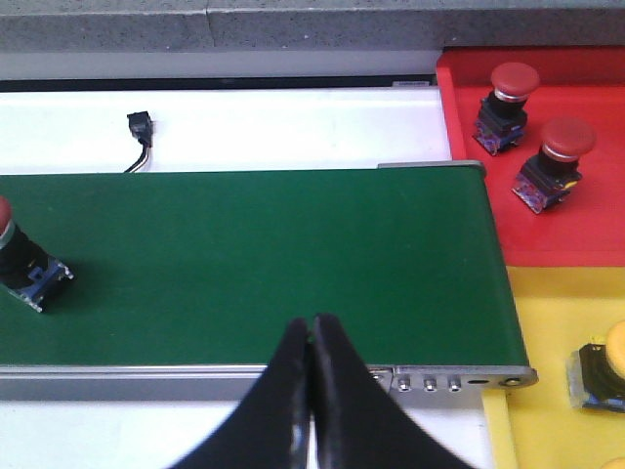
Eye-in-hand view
Of the two, pixel (499, 60) and pixel (559, 388), which is closest to the camera? pixel (559, 388)
How far is pixel (458, 418) from me, looking through this camera in m? Just the number. 0.320
the depth at pixel (86, 140) in m? Just the number. 0.489
